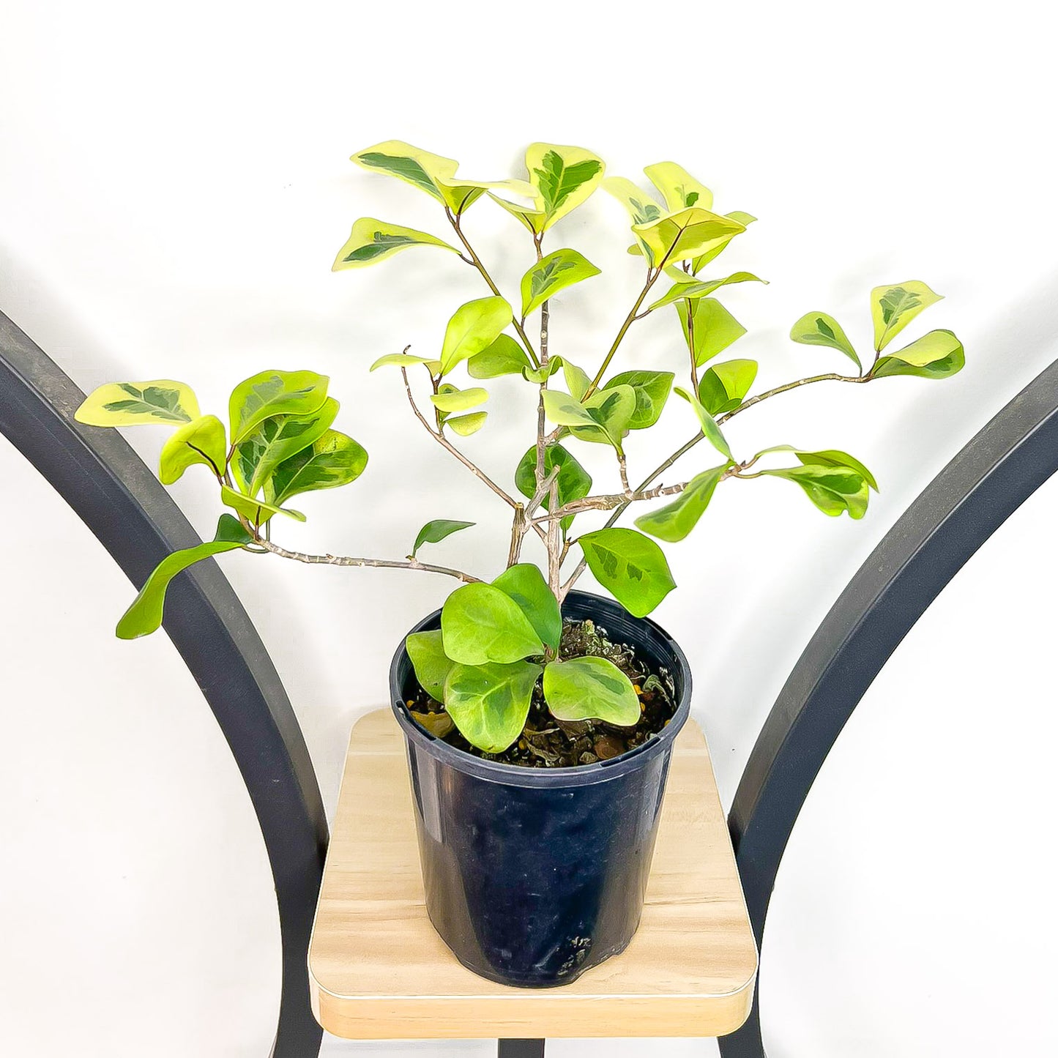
### Hey, how wide's the light wood plank @ (455, 1002), in inches? Answer in a sentence.
I'd estimate 9.0 inches.

### Seen from the camera, which is farther off, the potted plant @ (515, 630) or the light wood plank @ (455, 1002)? Answer in a sentence.
The light wood plank, it's more distant.

### What's the z-distance of the pot rim @ (548, 775) from the camera, in inches? Tell me briefly.
Depth: 23.8 inches.

### Tell me if the black plastic nursery pot @ (542, 832) would slide into a 10 inches opening without touching the sides.
Yes.

